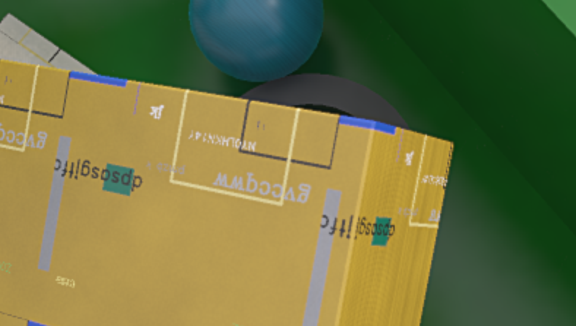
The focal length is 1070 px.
depth order the surface at x=171, y=255 vs the ball at x=256, y=13 - farther: The ball at x=256, y=13
estimated 3D distance, the surface at x=312, y=250 to the ball at x=256, y=13: 189 mm
distance the surface at x=171, y=255 to the surface at x=73, y=18: 255 mm
far object the surface at x=73, y=18 vs the surface at x=256, y=37: The surface at x=73, y=18
depth excess of the surface at x=220, y=8 over the surface at x=120, y=186: 132 mm
